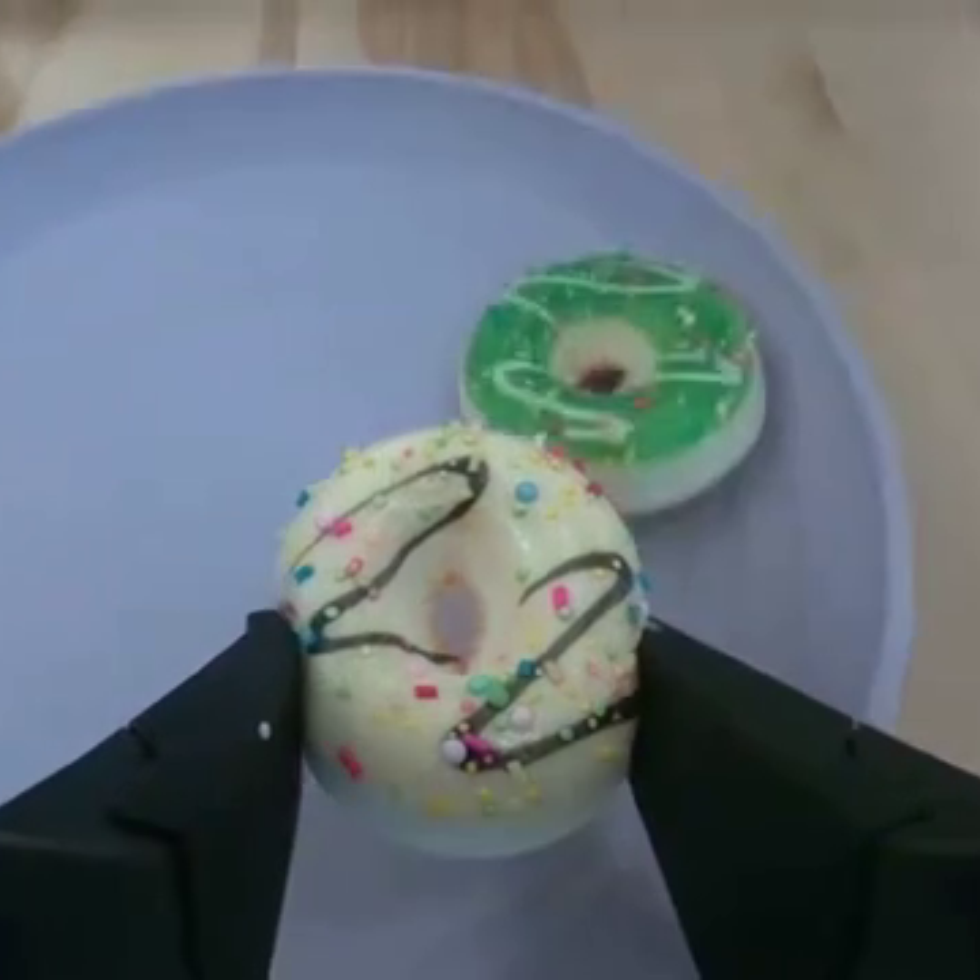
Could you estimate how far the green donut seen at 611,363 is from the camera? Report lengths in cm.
About 13.9 cm
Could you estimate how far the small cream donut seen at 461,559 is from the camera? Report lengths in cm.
About 9.8 cm
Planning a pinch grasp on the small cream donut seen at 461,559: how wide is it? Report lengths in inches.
About 1.5 in
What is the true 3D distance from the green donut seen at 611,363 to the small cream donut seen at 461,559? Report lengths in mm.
About 57 mm
